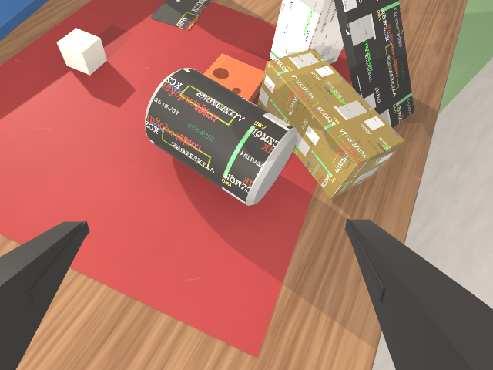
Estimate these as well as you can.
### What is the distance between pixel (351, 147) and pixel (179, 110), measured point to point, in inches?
5.5 in

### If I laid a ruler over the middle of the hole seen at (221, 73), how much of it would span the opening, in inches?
0.7 in

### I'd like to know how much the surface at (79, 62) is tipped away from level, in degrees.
90°

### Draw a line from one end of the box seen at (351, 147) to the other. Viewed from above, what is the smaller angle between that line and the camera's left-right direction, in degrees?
59°

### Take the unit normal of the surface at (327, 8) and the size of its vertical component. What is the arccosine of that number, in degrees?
90°

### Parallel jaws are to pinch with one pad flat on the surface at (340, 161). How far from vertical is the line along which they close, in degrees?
90°

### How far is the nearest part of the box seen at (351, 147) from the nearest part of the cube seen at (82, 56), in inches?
6.9 in

